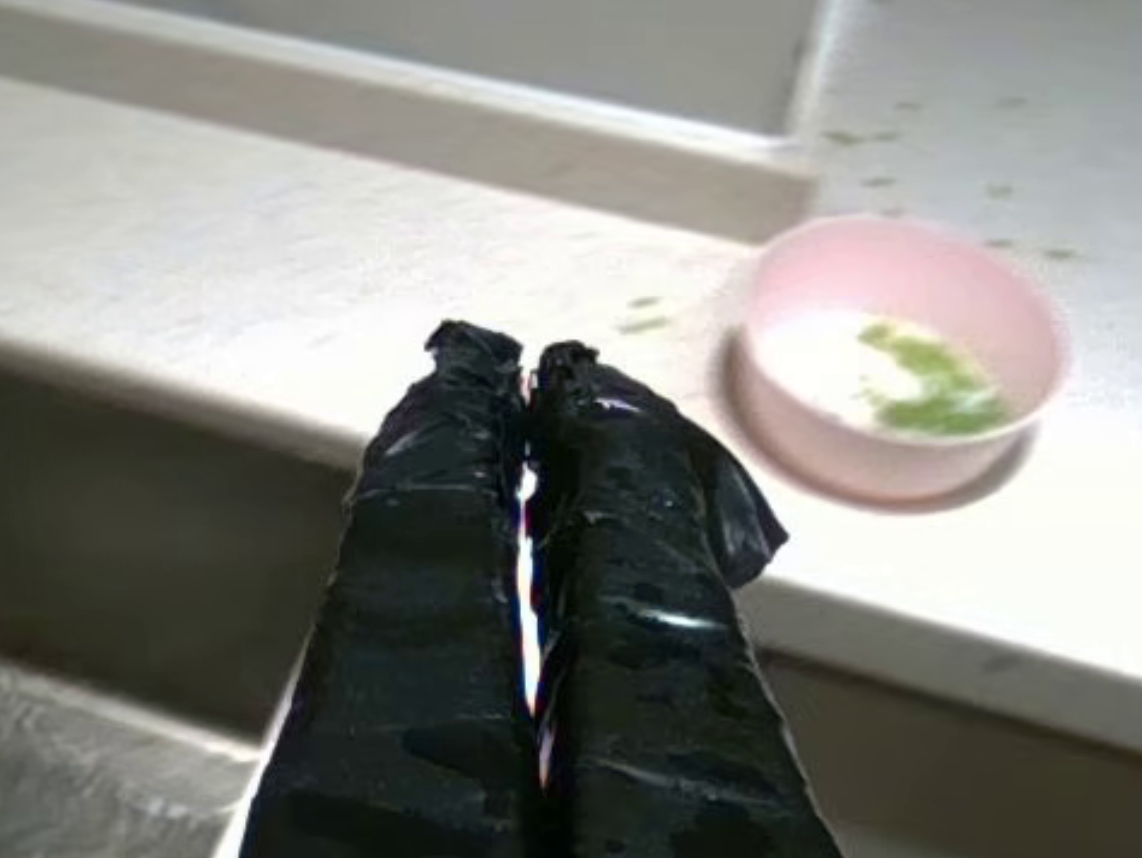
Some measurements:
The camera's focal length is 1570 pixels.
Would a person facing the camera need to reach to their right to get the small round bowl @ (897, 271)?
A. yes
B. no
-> B. no
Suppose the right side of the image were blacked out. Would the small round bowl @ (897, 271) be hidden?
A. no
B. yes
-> B. yes
